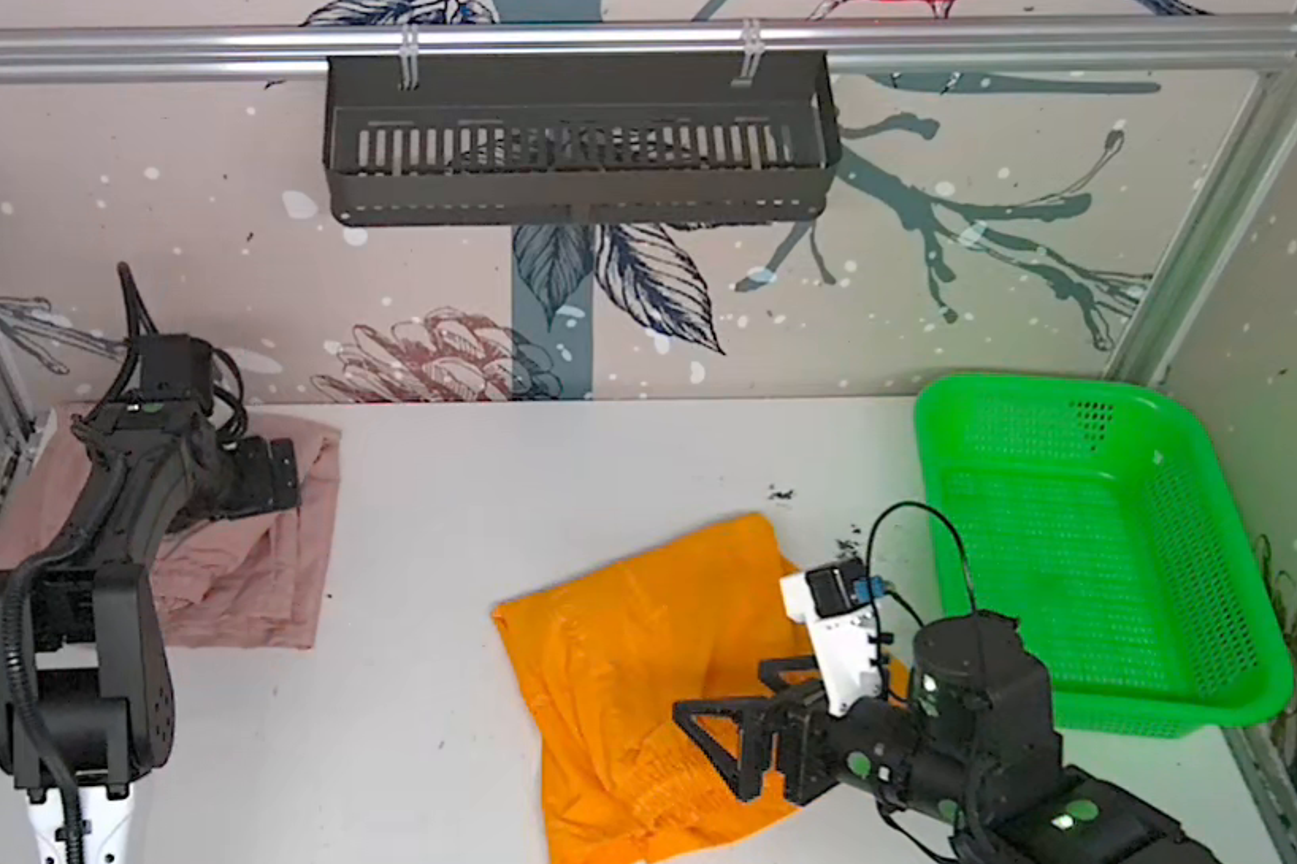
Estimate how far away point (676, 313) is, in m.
1.195
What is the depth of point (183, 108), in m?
1.009
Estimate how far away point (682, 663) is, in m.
0.974
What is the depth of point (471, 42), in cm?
96.0
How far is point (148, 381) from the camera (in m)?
0.910
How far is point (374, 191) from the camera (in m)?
0.918
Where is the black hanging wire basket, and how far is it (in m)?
(446, 148), 1.076 m
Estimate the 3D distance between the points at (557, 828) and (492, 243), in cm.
55.2
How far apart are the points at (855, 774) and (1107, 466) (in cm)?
61.4
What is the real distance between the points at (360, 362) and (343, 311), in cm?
6.7
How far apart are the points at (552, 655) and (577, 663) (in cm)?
2.8
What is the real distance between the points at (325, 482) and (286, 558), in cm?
10.7
